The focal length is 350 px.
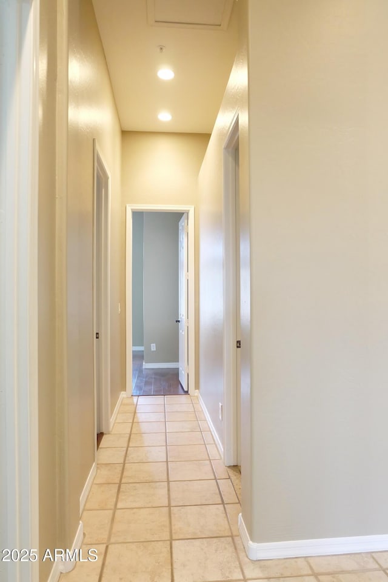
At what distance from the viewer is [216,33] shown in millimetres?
2578

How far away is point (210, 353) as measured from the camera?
322cm

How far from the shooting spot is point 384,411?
5.45ft

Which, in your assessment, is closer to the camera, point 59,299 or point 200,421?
point 59,299

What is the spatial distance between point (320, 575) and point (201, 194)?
3.29 meters

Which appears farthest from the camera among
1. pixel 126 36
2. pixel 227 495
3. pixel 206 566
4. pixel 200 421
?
pixel 200 421

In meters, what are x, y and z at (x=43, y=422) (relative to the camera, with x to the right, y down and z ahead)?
(-0.58, 0.51, 1.37)

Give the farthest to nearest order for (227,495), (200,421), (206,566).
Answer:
(200,421), (227,495), (206,566)

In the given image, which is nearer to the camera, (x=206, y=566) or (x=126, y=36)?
(x=206, y=566)

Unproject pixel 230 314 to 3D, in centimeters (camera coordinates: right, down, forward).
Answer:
(25, 16, 247)

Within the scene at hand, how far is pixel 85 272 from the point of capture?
2.15 meters

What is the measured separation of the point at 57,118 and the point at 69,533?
1.83m

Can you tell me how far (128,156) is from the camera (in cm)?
412

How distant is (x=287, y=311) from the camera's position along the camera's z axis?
5.29ft

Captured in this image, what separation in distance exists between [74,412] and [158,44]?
267 centimetres

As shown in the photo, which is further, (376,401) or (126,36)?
(126,36)

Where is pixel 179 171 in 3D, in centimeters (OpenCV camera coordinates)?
(-17, -141, 417)

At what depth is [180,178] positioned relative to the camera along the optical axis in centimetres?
417

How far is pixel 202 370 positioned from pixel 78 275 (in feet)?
7.23

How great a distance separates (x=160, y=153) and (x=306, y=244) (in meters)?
3.05

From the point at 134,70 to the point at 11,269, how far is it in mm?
2593

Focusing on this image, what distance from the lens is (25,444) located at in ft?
3.81

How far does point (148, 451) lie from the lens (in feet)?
8.75
